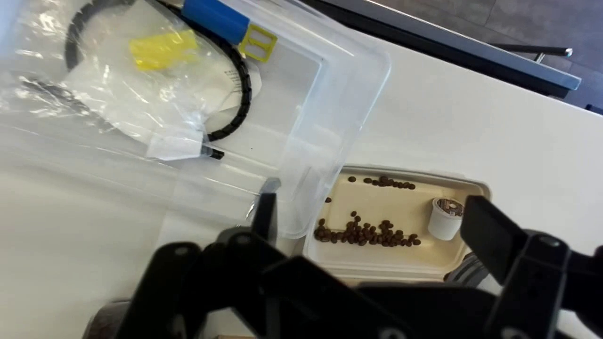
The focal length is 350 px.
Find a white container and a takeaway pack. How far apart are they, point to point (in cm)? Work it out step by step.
White container: pixel (443, 225), depth ≈ 49.5 cm
Takeaway pack: pixel (381, 261), depth ≈ 52.3 cm
Difference across the image ≈ 10.1 cm
Depth difference = 52.3 − 49.5 = 2.8 cm
Distance = √(difference across the image² + depth difference²) = √(10.1² + 2.8²) = 10.5 cm
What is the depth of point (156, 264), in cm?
10.1
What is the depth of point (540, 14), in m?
1.315
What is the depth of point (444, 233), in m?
0.500
